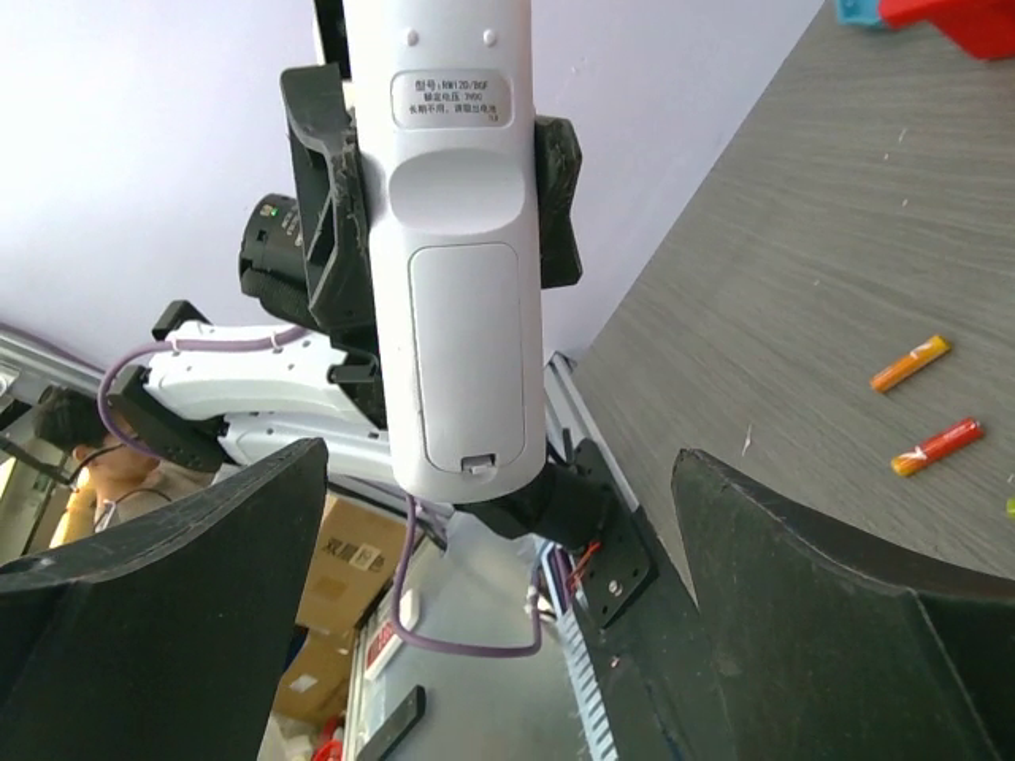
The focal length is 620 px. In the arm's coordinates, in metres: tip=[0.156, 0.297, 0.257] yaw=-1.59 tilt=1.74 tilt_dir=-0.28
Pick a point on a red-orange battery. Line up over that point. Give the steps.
Red-orange battery: pixel (968, 428)
Going straight down, the gripper lands: right of the image
Gap right in the image ≈ 0.055 m (measured parallel to the ground, though from here the point appears left of the landing spot)
Gap up in the image ≈ 0.119 m
Image right, in the arm's axes = (cos(yaw), sin(yaw)) = (cos(-1.59), sin(-1.59)) = (-0.019, -1.000)
Image up, in the arm's axes = (-sin(yaw), cos(yaw)) = (1.000, -0.019)
Move = gap right · image right + gap up · image up = 0.055 · (-0.019, -1.000) + 0.119 · (1.000, -0.019) = (0.118, -0.057) m
Goal = tip + move = (0.156, 0.297) + (0.118, -0.057) = (0.274, 0.240) m
Length of the move = √(0.118² + (-0.057)²) = 0.131 m
Already lined up (within 0.02 m)? 0.131 ≥ 0.02, so no
